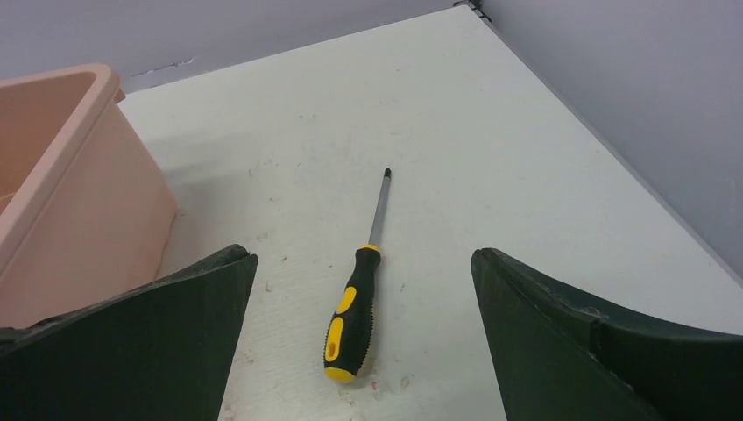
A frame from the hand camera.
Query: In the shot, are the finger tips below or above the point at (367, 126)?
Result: below
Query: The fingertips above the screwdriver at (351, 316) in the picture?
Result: yes
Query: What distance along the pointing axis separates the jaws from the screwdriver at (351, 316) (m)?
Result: 0.027 metres
